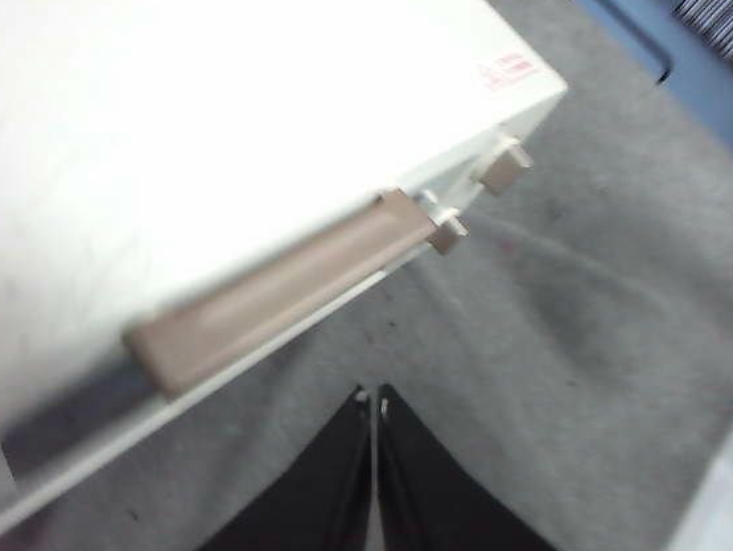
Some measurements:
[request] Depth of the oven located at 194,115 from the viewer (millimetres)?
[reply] 228
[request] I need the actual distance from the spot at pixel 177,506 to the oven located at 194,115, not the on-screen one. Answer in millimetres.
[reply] 230
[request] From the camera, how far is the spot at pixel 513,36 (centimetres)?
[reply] 34.6
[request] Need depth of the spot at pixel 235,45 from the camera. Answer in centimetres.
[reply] 25.6
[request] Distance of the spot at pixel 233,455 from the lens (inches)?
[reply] 14.7
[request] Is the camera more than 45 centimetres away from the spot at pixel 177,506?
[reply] no
